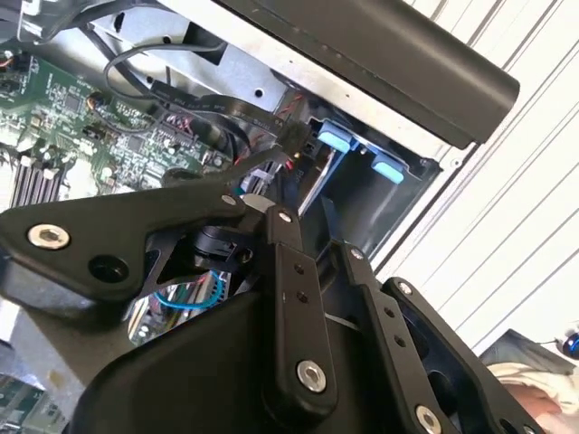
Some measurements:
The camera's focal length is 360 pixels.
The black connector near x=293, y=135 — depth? About 13.9 cm.
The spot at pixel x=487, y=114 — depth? About 15.7 cm.
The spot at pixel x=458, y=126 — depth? About 15.9 cm.
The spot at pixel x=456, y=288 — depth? About 40.0 cm.
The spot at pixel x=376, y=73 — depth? About 15.1 cm.
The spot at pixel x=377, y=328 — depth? About 8.6 cm.
